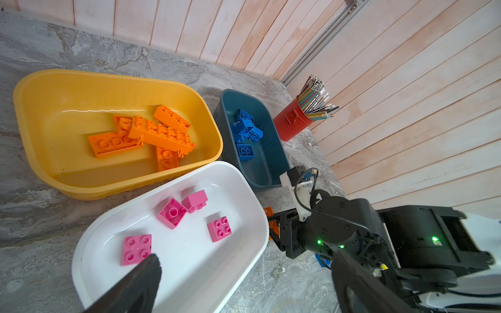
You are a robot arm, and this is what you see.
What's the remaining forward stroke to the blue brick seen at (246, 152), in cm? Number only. 33.5
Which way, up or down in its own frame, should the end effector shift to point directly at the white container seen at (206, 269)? down
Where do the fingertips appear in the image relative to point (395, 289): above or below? above
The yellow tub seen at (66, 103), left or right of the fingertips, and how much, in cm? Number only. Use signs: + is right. -25.9
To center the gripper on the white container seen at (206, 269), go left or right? left
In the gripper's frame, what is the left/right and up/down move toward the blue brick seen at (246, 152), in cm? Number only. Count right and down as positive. [0.6, 9.1]
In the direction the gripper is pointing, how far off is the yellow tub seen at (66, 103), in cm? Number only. 20.7
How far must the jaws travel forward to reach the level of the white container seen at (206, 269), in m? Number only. 0.119
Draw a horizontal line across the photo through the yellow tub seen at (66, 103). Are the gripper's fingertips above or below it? below
